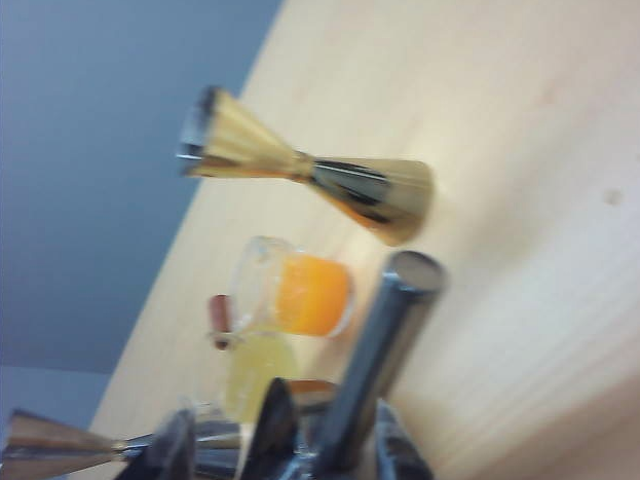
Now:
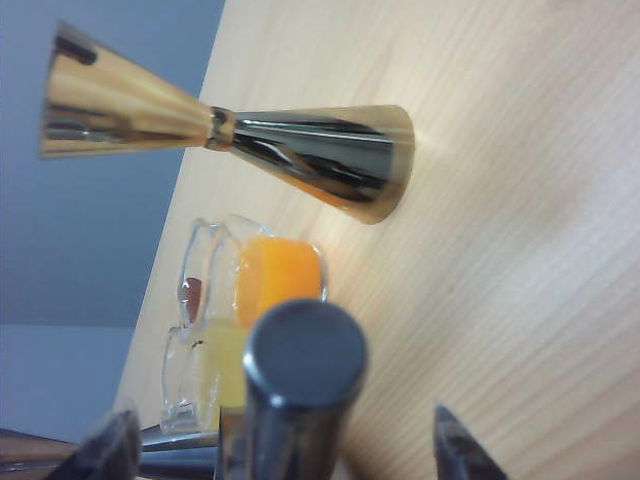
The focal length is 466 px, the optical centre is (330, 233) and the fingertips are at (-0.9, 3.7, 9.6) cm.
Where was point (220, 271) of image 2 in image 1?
[266, 284]
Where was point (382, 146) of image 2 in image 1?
[410, 188]
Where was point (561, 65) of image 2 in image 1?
[545, 141]
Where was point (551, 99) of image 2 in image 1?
[537, 163]
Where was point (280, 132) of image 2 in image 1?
[341, 172]
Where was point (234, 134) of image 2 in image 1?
[310, 171]
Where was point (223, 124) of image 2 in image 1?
[301, 163]
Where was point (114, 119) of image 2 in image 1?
[239, 157]
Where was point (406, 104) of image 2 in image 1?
[428, 161]
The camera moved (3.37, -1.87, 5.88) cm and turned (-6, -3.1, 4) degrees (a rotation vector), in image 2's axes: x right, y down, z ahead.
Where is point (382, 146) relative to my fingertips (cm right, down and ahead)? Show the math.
In image 1: (410, 188)
Lens distortion: small
With the camera's turn undone = (410, 188) rotated by (6, 3.1, -4) degrees = (433, 131)
Disparity in x = 433 - 382 = 51 px
Pixels from centre = 433 - 330 = 103 px
Depth = (focal length · move right - pixels from centre · move ahead) / disparity = (466 · 3.37 - 103 · 5.88) / 51 = (1570.42 - 605.64) / 51 = 964.78 / 51 = 18.9 cm
Right of the camera = (x - centre x) · depth / focal length = (382 - 330) · 18.9 / 466 = 2.1 cm
Down from the camera = (y - centre y) · depth / focal length = (146 - 233) · 18.9 / 466 = -3.5 cm
From the fingertips = (right, down, depth) - fingertips = (2.1, -3.5, 18.9) - (-0.9, 3.7, 9.6) = (3.0, -7.2, 9.3) cm
Is that point where the fingertips would close? no
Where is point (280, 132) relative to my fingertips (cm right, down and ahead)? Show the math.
In image 1: (341, 172)
Lens distortion: small
With the camera's turn undone = (341, 172) rotated by (6, 3.1, -4) degrees = (361, 120)
Disparity in x = 361 - 280 = 81 px
Pixels from centre = 361 - 330 = 31 px
Depth = (focal length · move right - pixels from centre · move ahead) / disparity = (466 · 3.37 - 31 · 5.88) / 81 = (1570.42 - 182.28) / 81 = 1388.14 / 81 = 17.1 cm
Right of the camera = (x - centre x) · depth / focal length = (280 - 330) · 17.1 / 466 = -1.8 cm
Down from the camera = (y - centre y) · depth / focal length = (132 - 233) · 17.1 / 466 = -3.7 cm
From the fingertips = (right, down, depth) - fingertips = (-1.8, -3.7, 17.1) - (-0.9, 3.7, 9.6) = (-0.9, -7.4, 7.5) cm
Is that point where the fingertips would close? no
